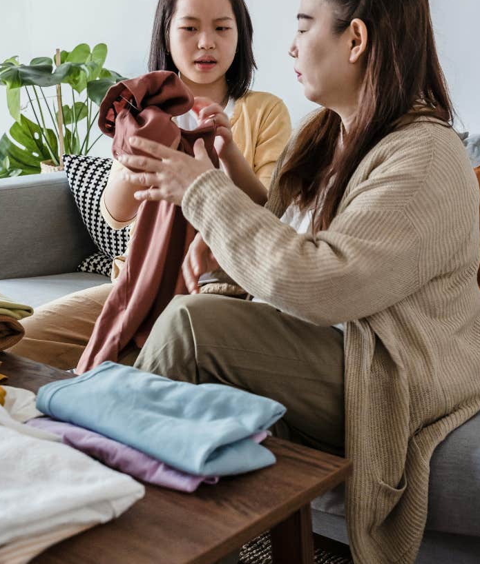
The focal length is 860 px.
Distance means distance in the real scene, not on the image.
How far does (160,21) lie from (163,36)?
4 centimetres

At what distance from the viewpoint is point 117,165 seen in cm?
202

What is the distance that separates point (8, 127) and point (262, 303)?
2869 millimetres

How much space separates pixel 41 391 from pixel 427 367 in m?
0.60

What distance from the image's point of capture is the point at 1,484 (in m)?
0.91

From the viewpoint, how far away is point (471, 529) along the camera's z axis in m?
1.36

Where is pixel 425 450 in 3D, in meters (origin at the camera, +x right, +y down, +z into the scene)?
(0.30, 0.27, 1.37)

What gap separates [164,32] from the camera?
2.10 meters

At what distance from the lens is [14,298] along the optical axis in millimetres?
2318

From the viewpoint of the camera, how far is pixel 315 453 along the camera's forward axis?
109 cm

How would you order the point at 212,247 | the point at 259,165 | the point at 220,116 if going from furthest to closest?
the point at 259,165 → the point at 220,116 → the point at 212,247

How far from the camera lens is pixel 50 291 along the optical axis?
238 centimetres

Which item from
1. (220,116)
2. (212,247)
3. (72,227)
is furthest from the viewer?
(72,227)

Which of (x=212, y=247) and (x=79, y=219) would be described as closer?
(x=212, y=247)

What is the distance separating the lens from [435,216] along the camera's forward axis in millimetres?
1314

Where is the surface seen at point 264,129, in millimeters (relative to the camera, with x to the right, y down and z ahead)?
(59, -376, 2112)

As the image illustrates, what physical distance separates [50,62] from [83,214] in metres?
0.87

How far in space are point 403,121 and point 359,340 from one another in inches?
14.7

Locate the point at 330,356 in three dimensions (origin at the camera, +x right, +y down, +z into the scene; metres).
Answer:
(0.15, 0.12, 1.38)

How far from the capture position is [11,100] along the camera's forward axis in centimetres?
309

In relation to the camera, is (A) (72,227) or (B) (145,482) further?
(A) (72,227)

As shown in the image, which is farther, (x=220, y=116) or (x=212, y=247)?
(x=220, y=116)

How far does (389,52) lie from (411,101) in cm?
9
